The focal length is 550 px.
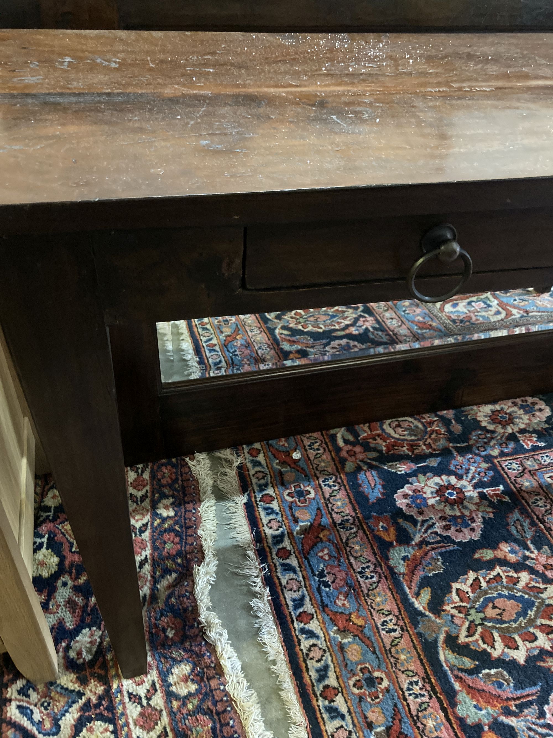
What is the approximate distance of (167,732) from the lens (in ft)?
2.77

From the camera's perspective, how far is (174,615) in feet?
3.26

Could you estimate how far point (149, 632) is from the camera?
3.18 feet

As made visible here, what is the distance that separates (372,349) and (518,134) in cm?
73

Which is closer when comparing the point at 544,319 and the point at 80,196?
the point at 80,196

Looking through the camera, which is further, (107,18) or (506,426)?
(506,426)

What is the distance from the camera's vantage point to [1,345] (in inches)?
39.1

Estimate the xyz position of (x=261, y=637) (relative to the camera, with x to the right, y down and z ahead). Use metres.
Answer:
(-0.03, 0.47, 0.96)

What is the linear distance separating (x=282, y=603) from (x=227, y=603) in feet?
0.34

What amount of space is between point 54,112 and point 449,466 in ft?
3.56

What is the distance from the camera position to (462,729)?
86cm

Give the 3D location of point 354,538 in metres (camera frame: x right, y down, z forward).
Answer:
(0.16, 0.35, 1.13)

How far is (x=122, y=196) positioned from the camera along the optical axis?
466 mm

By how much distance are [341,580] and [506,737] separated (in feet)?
1.15

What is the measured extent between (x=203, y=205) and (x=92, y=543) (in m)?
0.47

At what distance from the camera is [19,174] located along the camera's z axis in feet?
1.58

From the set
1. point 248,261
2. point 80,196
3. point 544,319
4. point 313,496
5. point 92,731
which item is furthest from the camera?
point 544,319

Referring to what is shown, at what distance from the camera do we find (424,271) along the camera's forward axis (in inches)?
24.4

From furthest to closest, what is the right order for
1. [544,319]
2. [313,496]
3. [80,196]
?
[544,319]
[313,496]
[80,196]

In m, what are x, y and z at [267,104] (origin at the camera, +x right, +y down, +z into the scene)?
(-0.01, -0.31, 0.65)

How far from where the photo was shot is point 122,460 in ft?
2.12

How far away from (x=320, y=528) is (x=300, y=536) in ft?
0.16

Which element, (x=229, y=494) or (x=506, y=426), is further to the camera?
(x=506, y=426)
